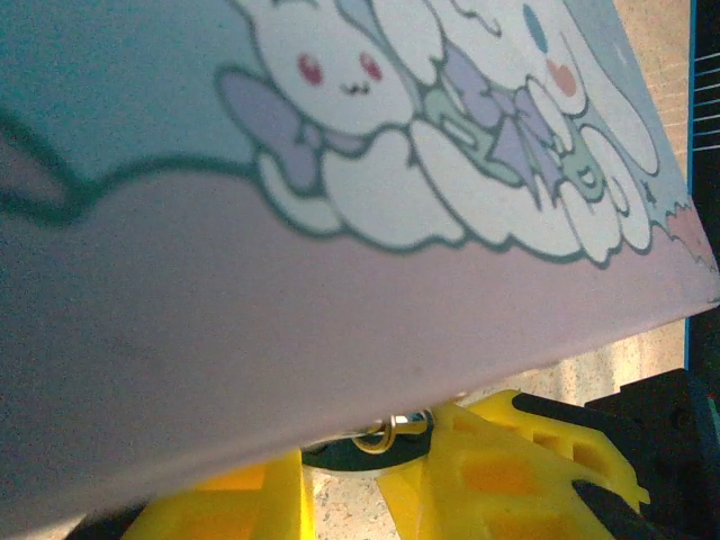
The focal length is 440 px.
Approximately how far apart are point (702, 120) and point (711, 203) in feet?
0.34

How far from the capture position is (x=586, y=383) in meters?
0.32

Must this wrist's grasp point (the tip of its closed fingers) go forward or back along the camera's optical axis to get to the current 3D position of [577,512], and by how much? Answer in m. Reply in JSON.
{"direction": "back", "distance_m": 0.037}

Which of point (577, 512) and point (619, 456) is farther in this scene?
point (619, 456)

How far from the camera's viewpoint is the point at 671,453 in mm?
128

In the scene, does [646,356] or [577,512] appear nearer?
[577,512]

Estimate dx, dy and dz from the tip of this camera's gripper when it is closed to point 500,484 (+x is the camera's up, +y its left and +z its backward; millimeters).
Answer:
(-1, -22, 22)

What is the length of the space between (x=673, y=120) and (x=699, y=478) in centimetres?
47.0

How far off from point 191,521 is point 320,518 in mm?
122

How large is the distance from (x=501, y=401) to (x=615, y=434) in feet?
0.11

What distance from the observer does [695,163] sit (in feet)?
1.80

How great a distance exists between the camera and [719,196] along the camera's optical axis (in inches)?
21.08

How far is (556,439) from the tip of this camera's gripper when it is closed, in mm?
60

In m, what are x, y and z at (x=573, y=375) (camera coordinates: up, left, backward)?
(-0.075, -0.151, -0.308)

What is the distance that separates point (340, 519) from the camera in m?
0.17

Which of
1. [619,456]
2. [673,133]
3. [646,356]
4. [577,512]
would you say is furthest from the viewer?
[673,133]

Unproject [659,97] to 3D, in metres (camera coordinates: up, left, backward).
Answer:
(0.169, -0.295, -0.426)

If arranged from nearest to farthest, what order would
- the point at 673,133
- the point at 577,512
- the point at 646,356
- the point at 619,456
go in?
the point at 577,512 → the point at 619,456 → the point at 646,356 → the point at 673,133

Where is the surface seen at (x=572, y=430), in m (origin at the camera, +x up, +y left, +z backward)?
(-0.045, -0.059, -0.120)

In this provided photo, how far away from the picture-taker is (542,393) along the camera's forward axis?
0.909 feet

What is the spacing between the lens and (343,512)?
16.9 cm

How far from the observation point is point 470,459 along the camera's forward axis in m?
0.07

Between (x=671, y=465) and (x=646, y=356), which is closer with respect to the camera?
(x=671, y=465)

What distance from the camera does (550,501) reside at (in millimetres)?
57

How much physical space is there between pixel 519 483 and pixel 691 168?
624mm

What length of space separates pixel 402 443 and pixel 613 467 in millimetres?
65

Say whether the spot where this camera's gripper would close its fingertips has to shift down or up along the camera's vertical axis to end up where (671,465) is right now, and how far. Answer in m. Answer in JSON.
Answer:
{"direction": "down", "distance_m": 0.022}
